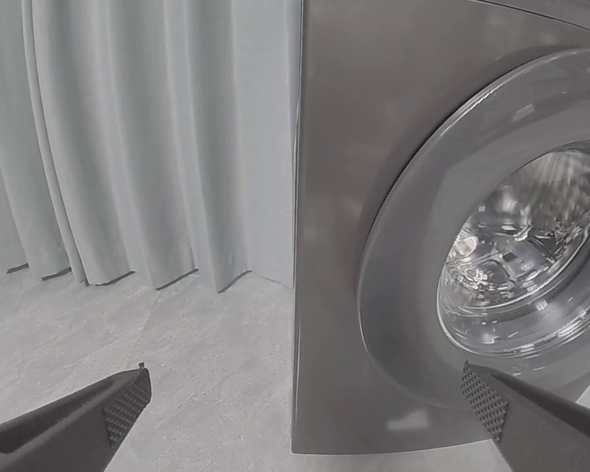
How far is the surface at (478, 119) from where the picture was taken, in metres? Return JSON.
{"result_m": 0.223}
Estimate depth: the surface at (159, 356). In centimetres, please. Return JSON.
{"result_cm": 76.8}
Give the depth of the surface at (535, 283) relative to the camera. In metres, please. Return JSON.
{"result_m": 0.459}
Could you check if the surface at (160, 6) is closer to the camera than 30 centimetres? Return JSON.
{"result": false}
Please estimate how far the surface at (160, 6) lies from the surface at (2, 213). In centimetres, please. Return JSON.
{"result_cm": 83.1}
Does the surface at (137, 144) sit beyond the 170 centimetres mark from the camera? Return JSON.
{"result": false}
